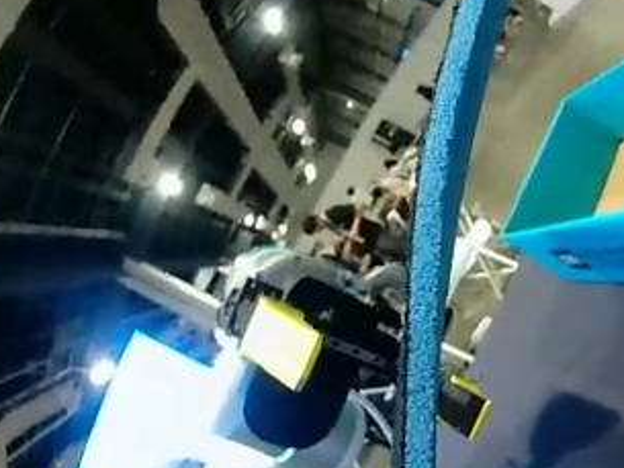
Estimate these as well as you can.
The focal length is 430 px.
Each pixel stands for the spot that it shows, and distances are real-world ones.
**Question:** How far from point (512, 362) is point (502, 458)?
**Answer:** 18.2 centimetres.

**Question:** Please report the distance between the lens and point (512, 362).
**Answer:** 65.3 centimetres.

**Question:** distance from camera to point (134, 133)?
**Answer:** 601.9 centimetres.

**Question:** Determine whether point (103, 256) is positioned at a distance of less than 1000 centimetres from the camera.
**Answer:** Yes.

